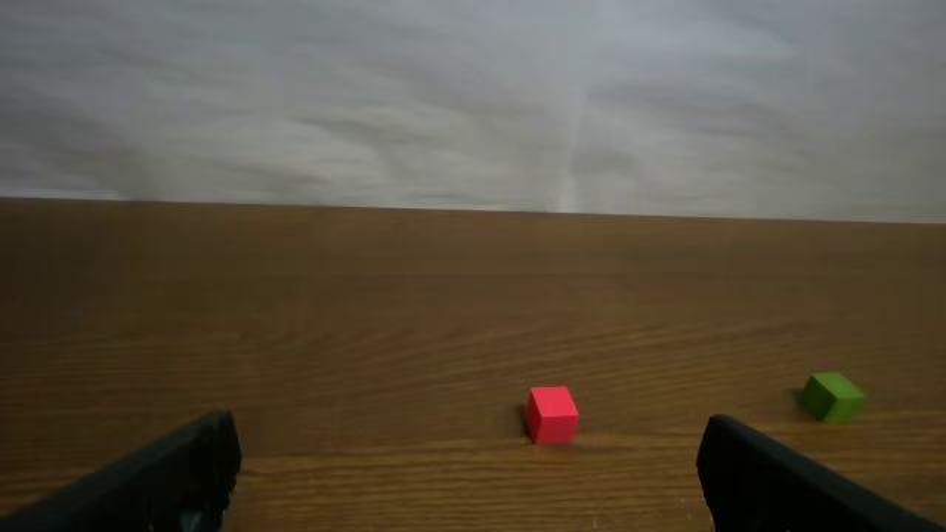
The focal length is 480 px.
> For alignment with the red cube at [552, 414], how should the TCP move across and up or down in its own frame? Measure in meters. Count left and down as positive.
(-0.047, 0.150)
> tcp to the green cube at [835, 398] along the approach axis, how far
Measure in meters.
0.219
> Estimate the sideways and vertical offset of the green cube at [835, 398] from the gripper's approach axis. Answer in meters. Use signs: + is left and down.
(-0.265, 0.171)
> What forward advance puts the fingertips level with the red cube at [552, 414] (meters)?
0.168
